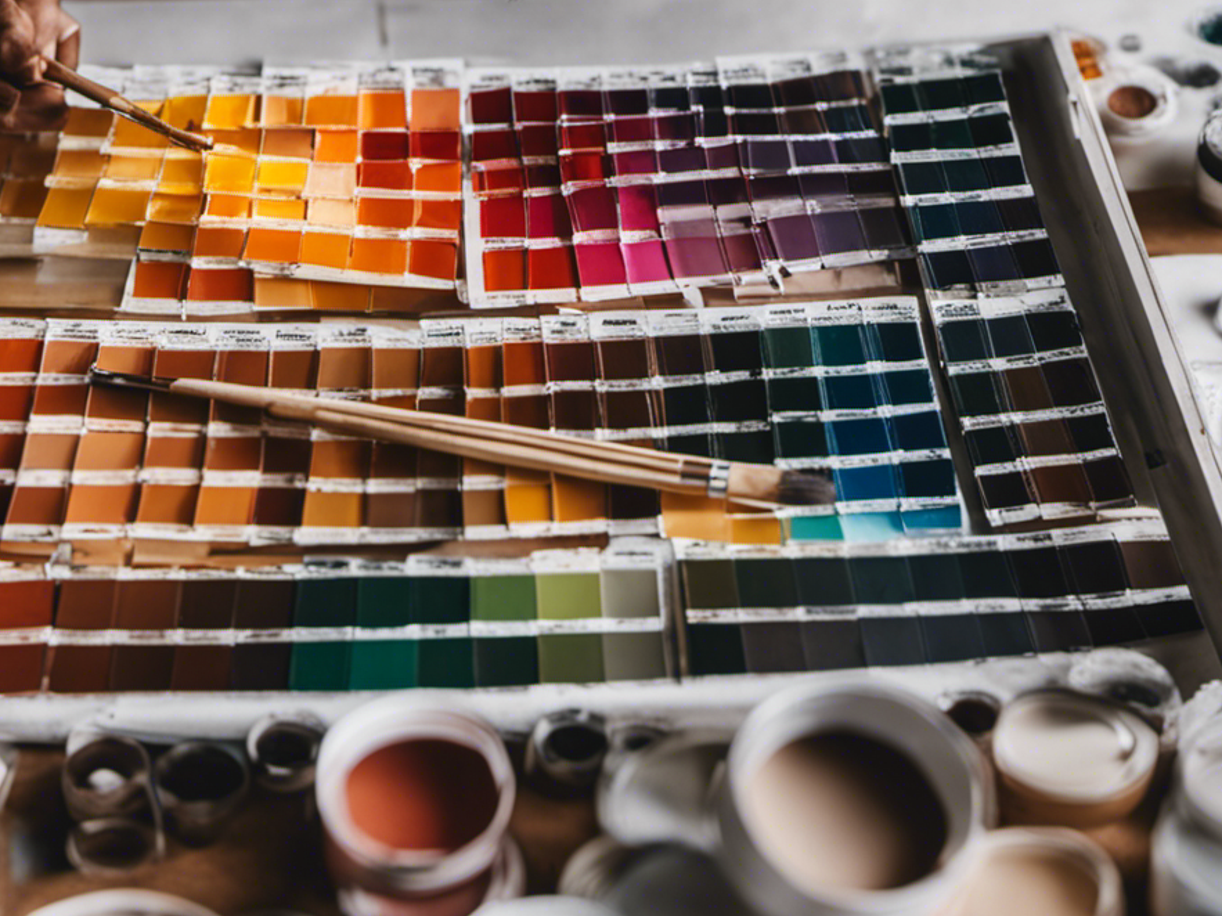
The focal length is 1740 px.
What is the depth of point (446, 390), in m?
0.718
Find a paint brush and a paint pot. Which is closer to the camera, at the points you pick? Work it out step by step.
Paint brush: at (507, 442), depth ≈ 69.0 cm
Paint pot: at (850, 808), depth ≈ 56.1 cm
Depths: 56.1 < 69.0
Answer: paint pot
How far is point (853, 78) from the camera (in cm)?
80.3
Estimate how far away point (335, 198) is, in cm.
76.4
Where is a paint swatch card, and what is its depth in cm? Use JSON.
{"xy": [930, 598], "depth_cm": 66.9}
